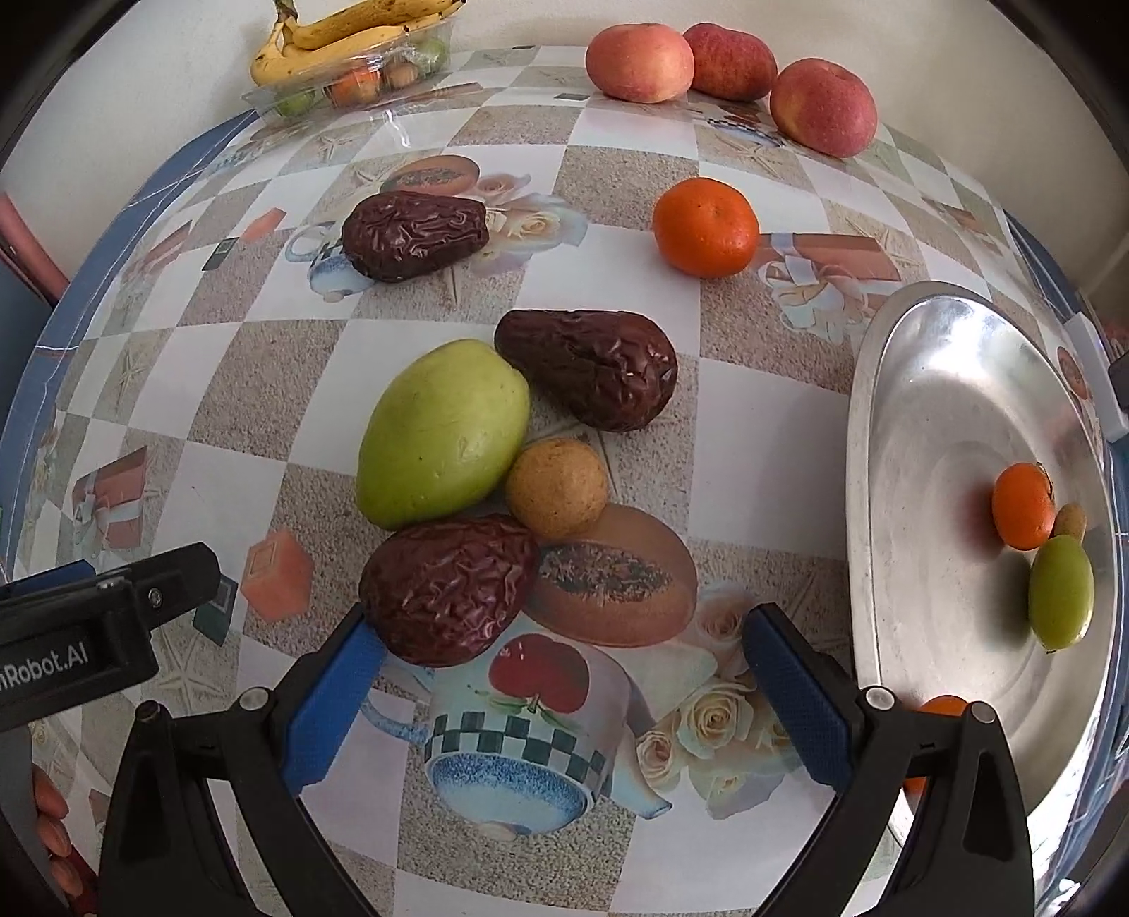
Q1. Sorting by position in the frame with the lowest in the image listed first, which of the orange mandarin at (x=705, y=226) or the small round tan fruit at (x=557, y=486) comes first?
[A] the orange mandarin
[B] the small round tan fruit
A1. B

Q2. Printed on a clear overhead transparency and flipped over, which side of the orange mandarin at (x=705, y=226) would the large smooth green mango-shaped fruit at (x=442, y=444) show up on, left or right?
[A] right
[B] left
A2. A

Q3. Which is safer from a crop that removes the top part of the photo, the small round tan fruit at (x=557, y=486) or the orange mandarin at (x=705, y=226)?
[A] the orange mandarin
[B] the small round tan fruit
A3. B

